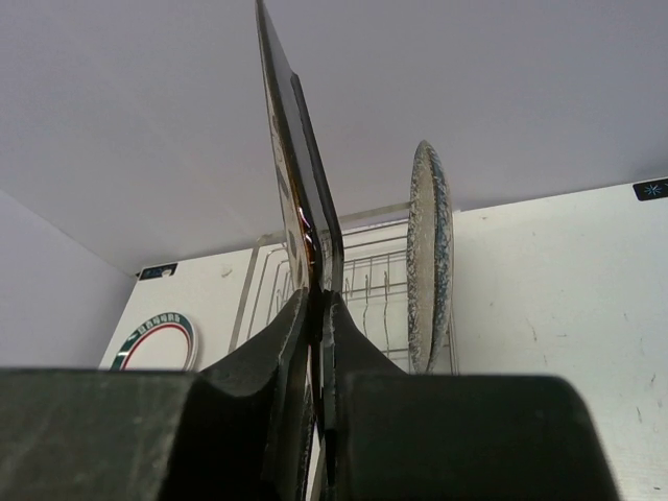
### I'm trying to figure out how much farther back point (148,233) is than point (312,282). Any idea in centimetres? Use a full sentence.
Seen from the camera, point (148,233) lies further off than point (312,282) by about 72.9 centimetres.

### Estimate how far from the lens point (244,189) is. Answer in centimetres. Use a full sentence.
The distance between the lens and point (244,189) is 72.5 centimetres.

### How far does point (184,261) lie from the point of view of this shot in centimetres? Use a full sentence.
Point (184,261) has a depth from the camera of 92.3 centimetres.

